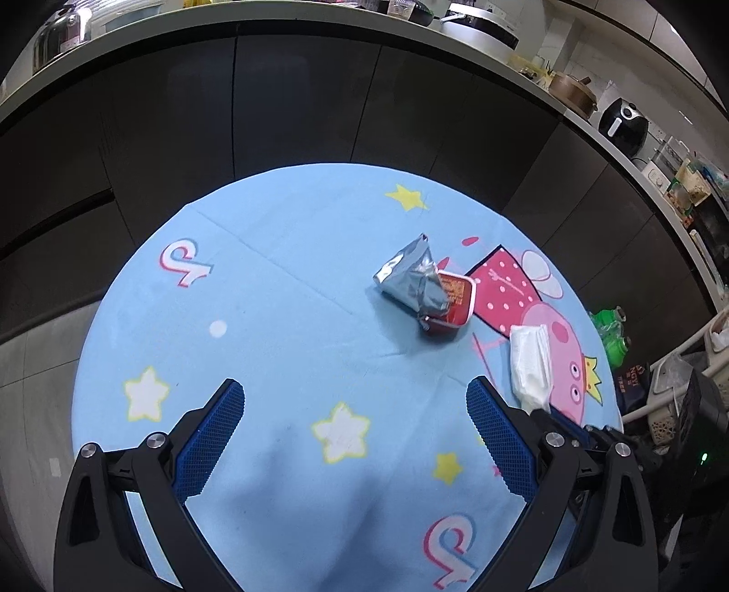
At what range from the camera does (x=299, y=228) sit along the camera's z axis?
24.7 cm

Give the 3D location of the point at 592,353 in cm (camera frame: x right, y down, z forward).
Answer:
(28.6, 5.8, 24.9)

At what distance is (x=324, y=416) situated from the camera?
16.7 cm

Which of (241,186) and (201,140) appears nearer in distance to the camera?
(241,186)

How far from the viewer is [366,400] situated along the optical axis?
178 millimetres

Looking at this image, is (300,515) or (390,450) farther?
(390,450)

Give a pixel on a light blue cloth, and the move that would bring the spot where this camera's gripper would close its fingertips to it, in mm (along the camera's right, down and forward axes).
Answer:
[283,291], offset (-57, -46, 78)

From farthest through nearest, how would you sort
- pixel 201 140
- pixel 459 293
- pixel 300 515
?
pixel 201 140 > pixel 459 293 > pixel 300 515

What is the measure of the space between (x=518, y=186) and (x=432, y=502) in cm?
155.2

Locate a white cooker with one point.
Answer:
[480, 30]

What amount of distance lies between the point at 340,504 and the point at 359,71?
77.3cm

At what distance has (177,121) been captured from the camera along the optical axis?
1.354ft

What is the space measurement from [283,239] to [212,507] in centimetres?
21.5

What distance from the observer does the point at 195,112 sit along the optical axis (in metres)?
0.42

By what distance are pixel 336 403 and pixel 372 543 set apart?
0.322 feet

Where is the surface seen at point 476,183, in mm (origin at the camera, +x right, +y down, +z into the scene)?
(523, -542, 1069)

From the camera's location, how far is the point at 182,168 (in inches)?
20.47

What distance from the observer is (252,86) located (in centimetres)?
43.3

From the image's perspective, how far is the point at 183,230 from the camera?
0.22 m
